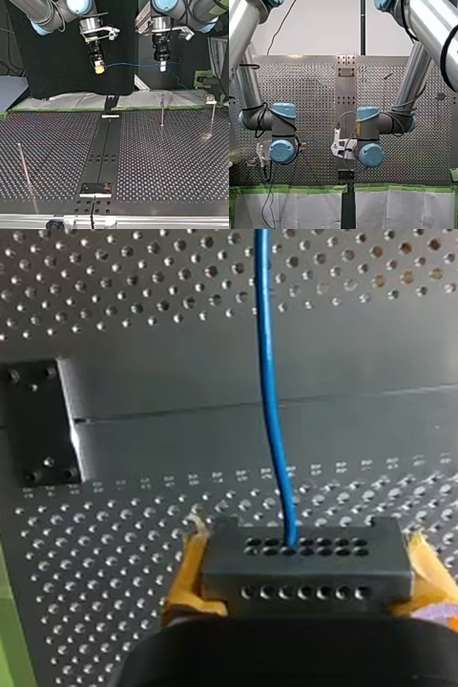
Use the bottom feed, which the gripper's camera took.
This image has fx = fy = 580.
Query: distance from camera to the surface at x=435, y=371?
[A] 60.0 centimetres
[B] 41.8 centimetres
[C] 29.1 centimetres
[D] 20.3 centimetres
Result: [B]
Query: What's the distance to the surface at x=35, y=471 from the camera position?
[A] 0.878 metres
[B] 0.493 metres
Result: [B]
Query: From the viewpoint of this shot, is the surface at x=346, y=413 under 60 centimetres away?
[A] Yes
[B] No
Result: [A]
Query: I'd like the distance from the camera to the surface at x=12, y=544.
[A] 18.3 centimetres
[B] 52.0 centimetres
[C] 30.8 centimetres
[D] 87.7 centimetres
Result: [B]
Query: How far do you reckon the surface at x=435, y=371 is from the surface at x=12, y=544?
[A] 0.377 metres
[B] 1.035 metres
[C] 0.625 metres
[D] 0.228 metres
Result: [A]
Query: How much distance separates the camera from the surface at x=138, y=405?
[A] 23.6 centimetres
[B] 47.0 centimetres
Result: [B]
